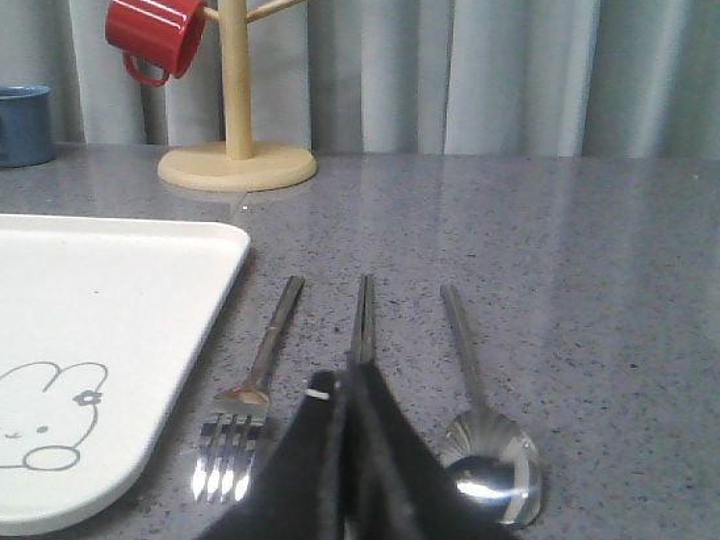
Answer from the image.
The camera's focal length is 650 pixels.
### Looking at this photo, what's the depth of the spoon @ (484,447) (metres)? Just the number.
0.260

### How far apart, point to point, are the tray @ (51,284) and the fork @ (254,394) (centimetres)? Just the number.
17.2

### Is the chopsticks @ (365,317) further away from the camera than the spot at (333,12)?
no

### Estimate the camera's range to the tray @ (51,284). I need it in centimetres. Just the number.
37.8

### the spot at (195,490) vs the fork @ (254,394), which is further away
fork @ (254,394)

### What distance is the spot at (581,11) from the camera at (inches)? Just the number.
24.8

